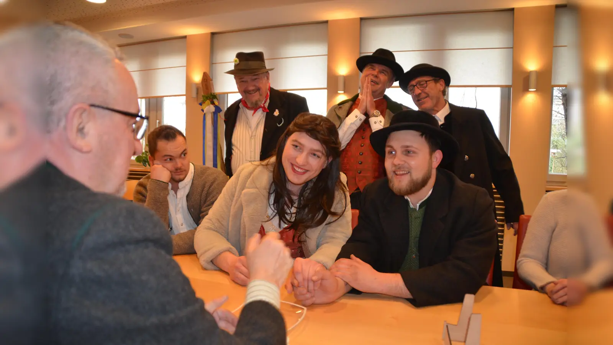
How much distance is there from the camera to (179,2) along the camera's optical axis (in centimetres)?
553

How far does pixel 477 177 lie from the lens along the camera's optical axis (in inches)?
103

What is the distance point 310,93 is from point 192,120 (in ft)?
6.59

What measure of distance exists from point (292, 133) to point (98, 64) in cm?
135

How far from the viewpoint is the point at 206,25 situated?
19.0 ft

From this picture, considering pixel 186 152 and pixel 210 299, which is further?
pixel 186 152

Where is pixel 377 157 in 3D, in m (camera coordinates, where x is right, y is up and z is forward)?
(0.49, 0.10, 2.65)

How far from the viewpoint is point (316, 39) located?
560cm

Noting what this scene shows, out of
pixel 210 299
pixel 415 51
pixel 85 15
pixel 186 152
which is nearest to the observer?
pixel 210 299

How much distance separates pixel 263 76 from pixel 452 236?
215cm

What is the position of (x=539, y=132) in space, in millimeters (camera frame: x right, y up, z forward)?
(2852, 490, 4738)

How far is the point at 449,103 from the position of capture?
2768mm

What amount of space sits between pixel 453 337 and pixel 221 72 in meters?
5.87

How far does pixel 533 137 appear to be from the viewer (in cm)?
479

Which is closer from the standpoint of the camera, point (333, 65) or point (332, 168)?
point (332, 168)

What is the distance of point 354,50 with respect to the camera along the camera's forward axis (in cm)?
528

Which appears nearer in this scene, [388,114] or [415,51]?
[388,114]

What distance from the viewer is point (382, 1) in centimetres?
467

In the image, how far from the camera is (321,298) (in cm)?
134

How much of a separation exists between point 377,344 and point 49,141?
971 millimetres

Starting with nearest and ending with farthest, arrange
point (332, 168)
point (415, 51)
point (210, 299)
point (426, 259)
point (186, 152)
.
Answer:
1. point (210, 299)
2. point (426, 259)
3. point (332, 168)
4. point (186, 152)
5. point (415, 51)

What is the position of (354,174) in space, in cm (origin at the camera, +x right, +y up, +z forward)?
(33, -1, 267)

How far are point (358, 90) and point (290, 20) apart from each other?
4.57 ft
